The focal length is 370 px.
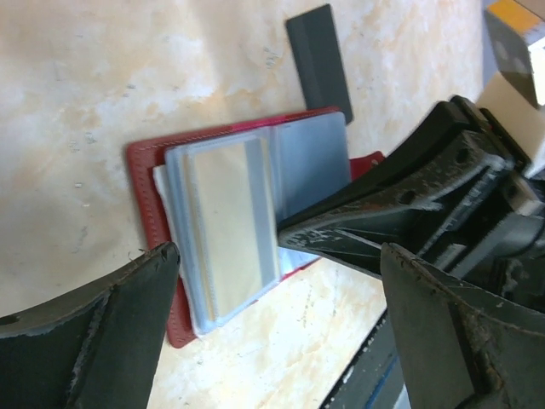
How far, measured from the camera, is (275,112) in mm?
223

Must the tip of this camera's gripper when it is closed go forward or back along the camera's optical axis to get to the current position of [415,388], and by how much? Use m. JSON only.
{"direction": "back", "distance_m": 0.038}

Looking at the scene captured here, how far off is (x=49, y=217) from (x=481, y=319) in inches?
5.68

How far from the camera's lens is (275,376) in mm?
253

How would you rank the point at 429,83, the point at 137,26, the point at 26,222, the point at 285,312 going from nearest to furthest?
the point at 26,222, the point at 137,26, the point at 285,312, the point at 429,83

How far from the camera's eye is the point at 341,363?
321mm

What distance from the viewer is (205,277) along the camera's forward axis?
18.3 cm

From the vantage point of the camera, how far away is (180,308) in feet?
0.595

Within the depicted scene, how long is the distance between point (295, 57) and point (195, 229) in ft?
0.421

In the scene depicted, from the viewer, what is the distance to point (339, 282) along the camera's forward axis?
30.2 cm

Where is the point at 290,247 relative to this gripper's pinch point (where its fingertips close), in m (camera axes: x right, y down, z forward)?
(0.009, 0.007, 0.074)

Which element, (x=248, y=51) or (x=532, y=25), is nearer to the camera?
(x=532, y=25)

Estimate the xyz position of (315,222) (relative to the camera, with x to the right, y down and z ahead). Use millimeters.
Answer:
(25, 10, 211)

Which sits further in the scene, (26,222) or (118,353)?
(26,222)

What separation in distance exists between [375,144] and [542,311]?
249 mm

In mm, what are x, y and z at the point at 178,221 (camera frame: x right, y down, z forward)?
(-44, 8, 172)

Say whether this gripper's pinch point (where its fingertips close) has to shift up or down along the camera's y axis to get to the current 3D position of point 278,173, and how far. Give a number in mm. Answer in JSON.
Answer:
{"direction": "up", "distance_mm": 38}

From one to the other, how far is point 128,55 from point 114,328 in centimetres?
11.4

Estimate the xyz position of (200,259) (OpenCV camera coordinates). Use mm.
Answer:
(-35, 27, 180)

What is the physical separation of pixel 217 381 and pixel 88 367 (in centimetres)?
14.9

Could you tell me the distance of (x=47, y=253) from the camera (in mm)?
140

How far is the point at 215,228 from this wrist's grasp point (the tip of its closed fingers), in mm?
48

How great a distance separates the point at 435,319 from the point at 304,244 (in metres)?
0.126

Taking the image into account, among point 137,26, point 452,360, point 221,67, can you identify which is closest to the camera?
point 452,360

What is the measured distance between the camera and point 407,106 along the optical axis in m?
0.358

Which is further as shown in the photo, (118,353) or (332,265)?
(332,265)

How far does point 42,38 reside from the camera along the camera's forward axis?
0.430 feet
